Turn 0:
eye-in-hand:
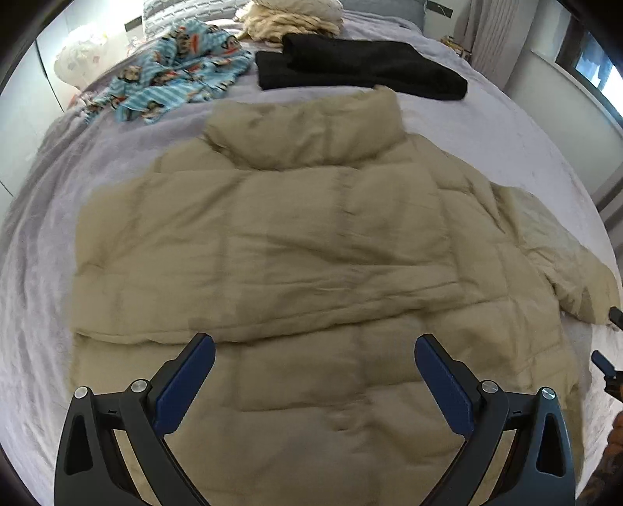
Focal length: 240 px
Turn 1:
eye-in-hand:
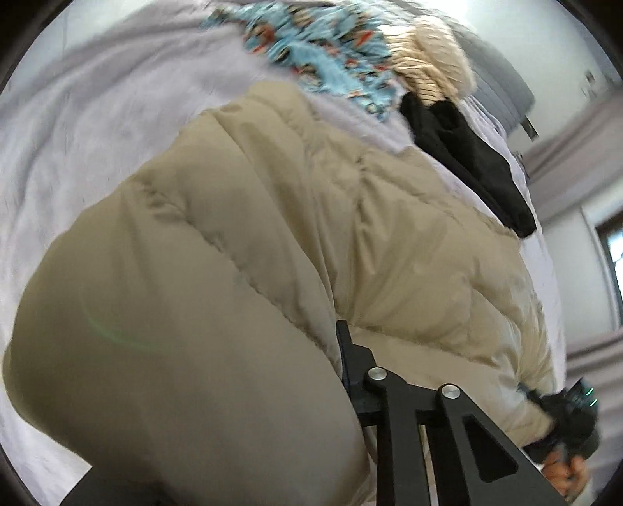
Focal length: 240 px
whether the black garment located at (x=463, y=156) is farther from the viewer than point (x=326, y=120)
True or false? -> true
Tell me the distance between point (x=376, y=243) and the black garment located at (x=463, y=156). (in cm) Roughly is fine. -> 40 centimetres
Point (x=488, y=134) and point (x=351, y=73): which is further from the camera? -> point (x=488, y=134)
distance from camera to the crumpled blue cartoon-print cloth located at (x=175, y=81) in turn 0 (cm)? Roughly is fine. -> 36 centimetres
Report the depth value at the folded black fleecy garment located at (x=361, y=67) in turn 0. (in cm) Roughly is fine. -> 36 centimetres
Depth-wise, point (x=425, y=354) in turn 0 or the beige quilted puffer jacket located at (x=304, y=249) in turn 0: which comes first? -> point (x=425, y=354) in turn 0
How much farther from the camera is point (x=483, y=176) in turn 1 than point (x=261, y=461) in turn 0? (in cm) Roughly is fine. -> 28 centimetres
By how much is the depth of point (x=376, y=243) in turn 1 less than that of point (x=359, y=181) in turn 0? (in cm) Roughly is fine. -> 6 centimetres
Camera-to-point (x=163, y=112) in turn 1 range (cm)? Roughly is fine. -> 18 centimetres
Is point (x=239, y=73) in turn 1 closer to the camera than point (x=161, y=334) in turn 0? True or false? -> false
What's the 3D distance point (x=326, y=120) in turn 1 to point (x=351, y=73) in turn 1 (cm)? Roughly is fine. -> 21 centimetres
